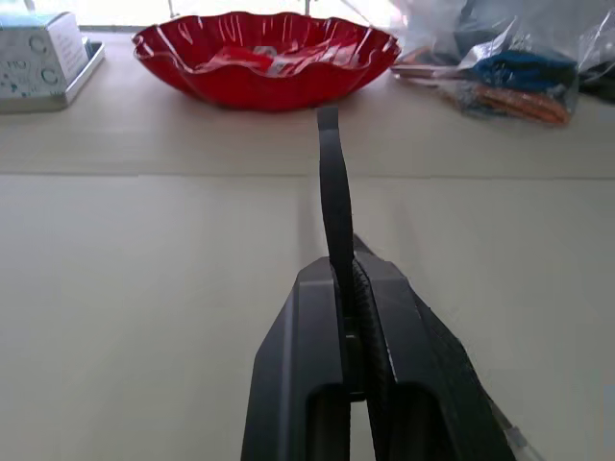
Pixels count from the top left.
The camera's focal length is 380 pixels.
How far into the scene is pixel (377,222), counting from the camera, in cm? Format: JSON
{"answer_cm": 19.6}
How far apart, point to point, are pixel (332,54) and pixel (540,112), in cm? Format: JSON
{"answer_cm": 19.6}
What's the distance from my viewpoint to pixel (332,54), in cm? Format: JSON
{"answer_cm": 37.3}
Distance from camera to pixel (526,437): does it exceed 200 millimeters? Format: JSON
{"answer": false}
